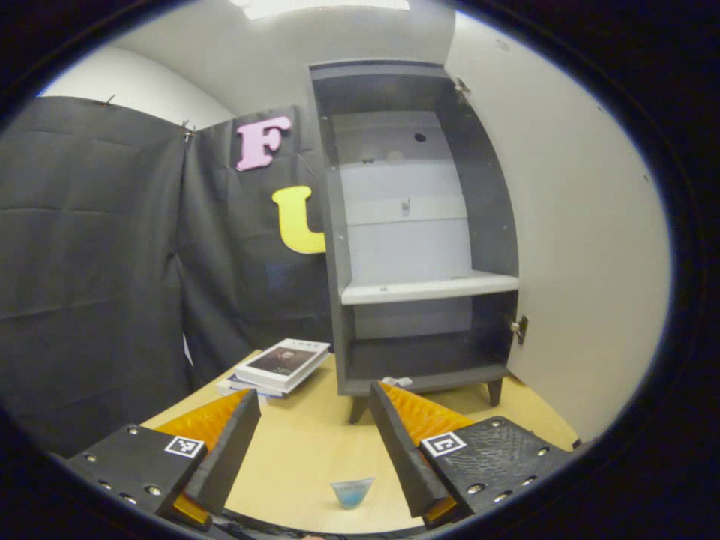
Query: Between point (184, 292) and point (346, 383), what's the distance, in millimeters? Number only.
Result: 926
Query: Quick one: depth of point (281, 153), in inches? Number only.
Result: 37.7
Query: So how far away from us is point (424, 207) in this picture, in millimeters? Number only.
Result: 691
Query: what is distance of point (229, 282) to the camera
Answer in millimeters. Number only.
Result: 930
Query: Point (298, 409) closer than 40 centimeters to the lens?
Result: no
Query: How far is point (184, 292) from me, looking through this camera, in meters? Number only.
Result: 0.890
